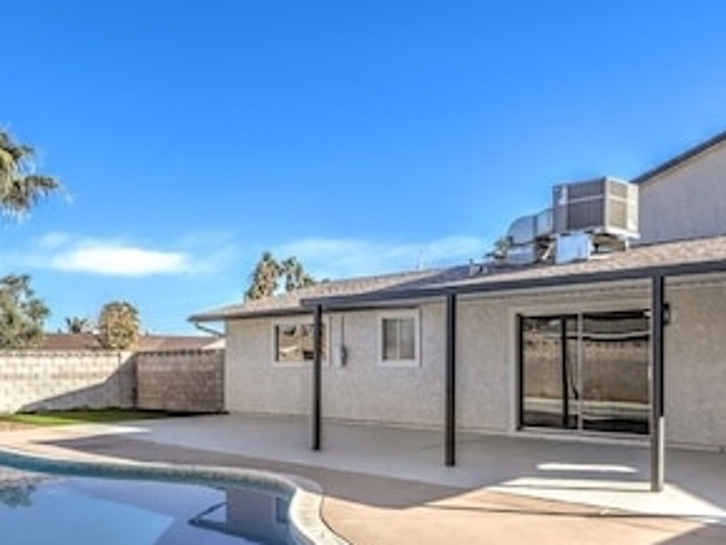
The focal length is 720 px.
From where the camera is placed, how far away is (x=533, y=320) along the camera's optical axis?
14504 mm

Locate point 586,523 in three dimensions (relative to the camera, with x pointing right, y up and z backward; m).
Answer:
(2.28, -2.58, -7.20)

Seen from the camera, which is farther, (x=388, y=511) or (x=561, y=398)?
(x=561, y=398)

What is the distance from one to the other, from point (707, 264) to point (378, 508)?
517 cm

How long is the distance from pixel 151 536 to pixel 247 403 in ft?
39.9

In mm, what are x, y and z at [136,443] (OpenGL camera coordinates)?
(-4560, -3465, -14104)

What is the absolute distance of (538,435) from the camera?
14043 mm

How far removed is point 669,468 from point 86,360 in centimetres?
1761

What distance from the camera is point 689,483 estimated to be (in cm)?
931

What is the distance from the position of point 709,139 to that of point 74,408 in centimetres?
1895

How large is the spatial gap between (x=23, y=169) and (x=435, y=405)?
459 inches

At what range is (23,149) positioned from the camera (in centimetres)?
1809

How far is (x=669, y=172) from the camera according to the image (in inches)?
735

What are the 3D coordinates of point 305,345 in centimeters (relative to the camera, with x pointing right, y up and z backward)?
(-152, -197, -1879)

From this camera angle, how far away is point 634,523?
284 inches

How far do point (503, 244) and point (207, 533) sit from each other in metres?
10.6

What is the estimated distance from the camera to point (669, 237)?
60.3 ft

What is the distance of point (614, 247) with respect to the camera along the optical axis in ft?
46.0

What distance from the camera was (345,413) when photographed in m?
17.4
